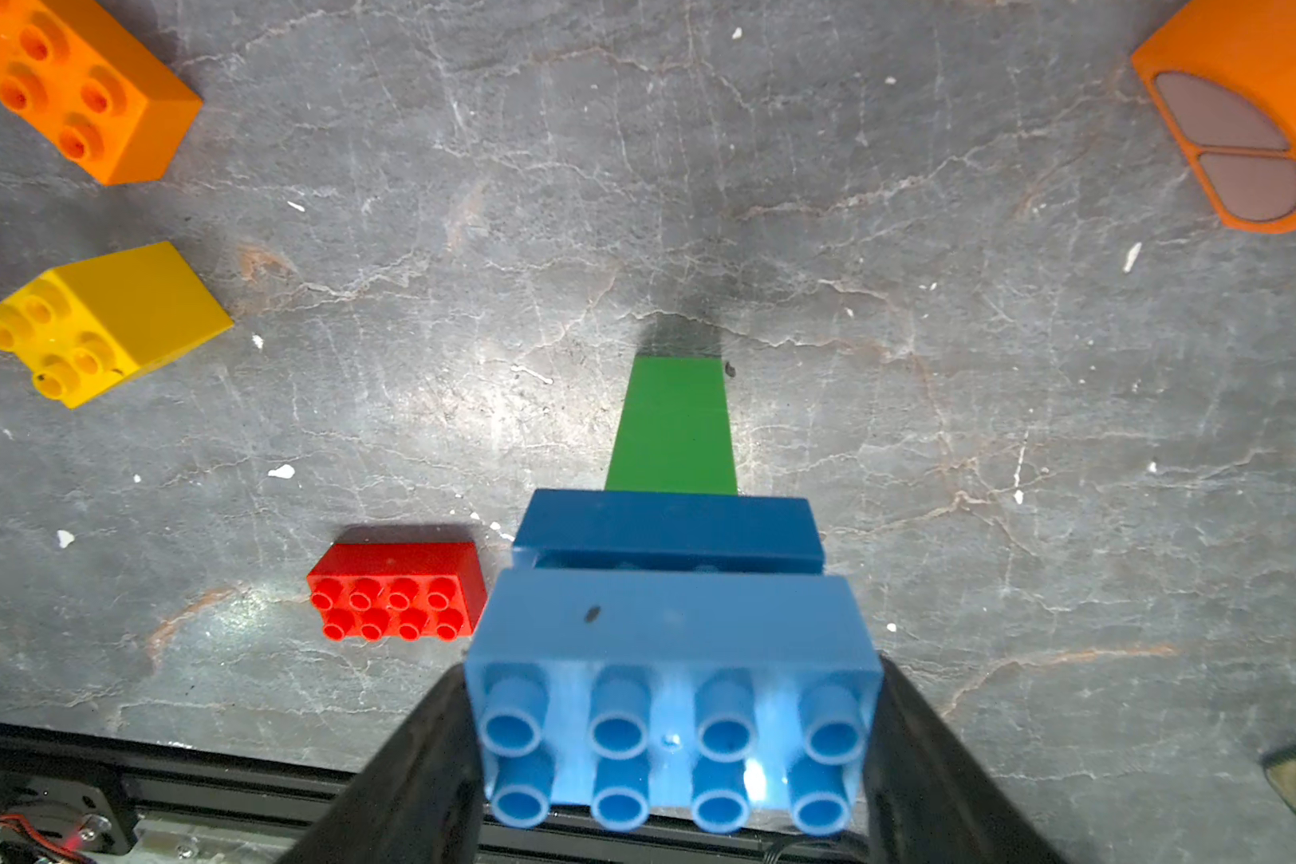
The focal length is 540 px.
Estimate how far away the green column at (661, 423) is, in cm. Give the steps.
Actual size ≈ 3.1 cm
Edges: (620, 422), (729, 427)
Size in the image = √((729 − 620)² + (427 − 422)²) = 109 px
Distance from the camera = focal length × actual size ÷ size in the image = 540 × 3.1 ÷ 109 = 15.4 cm
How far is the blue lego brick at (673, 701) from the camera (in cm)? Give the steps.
Actual size ≈ 6.2 cm
Edges: (470, 696), (875, 706)
Size in the image = √((875 − 470)² + (706 − 696)²) = 405 px
Distance from the camera = focal length × actual size ÷ size in the image = 540 × 6.2 ÷ 405 = 8.3 cm
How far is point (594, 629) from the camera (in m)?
0.085
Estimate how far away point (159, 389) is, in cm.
20.6
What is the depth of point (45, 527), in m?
0.236
